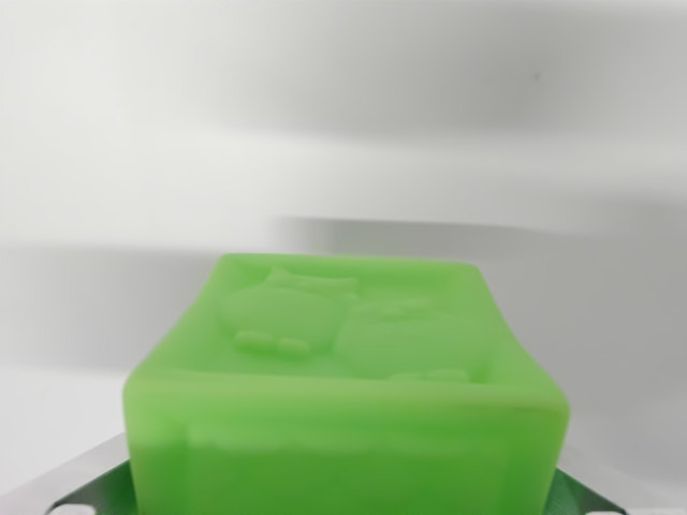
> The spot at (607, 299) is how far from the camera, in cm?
roughly 15.2 cm
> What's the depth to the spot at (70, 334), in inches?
roughly 6.2 in
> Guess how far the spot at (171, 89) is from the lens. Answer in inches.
roughly 5.4 in
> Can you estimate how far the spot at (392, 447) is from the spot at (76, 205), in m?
roughly 0.114 m
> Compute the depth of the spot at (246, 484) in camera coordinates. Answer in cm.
roughly 7.5 cm
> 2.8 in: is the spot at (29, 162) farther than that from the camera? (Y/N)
Y
